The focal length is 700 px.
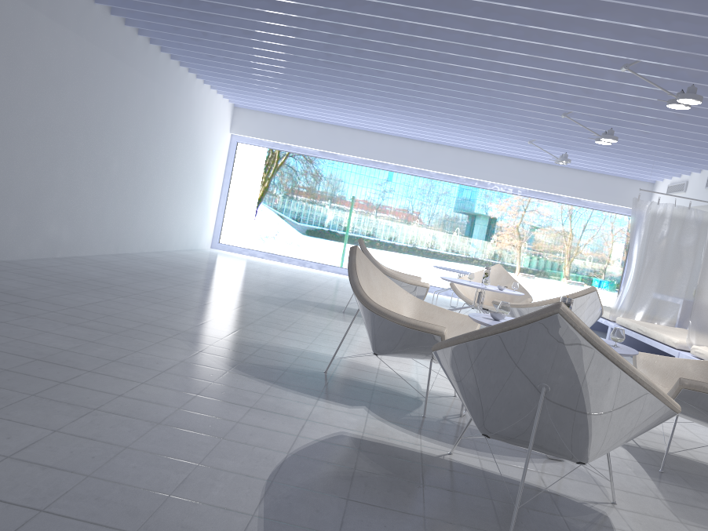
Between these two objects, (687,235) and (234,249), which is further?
(234,249)

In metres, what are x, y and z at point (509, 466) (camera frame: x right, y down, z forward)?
(0.65, 0.85, 2.94)

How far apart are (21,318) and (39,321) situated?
99mm

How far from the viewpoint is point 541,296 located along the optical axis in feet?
43.5

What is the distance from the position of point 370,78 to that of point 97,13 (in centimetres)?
289

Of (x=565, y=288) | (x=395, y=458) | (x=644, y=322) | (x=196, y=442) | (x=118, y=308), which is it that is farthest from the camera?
(x=565, y=288)

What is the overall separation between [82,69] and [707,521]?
6184 mm

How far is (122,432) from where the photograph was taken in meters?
2.41

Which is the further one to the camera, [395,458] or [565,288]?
[565,288]

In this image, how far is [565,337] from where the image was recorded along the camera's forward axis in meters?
2.17

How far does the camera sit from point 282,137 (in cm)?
1174

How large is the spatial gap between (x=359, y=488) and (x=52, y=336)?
2.05 meters

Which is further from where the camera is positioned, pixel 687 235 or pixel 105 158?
pixel 687 235

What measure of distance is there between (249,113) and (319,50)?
527 cm

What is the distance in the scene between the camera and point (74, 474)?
1999 mm

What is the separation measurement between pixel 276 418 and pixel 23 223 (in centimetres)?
416

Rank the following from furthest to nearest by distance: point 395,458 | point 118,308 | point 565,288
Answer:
point 565,288 > point 118,308 > point 395,458

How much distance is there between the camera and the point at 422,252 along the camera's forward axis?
13.4 meters

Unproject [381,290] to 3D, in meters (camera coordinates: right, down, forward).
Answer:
(0.16, 0.15, 4.06)

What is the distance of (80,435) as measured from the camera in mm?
2307

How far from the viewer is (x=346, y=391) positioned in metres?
3.66

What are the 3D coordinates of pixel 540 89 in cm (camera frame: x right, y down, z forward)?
(174, -165, 658)

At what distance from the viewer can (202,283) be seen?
697cm
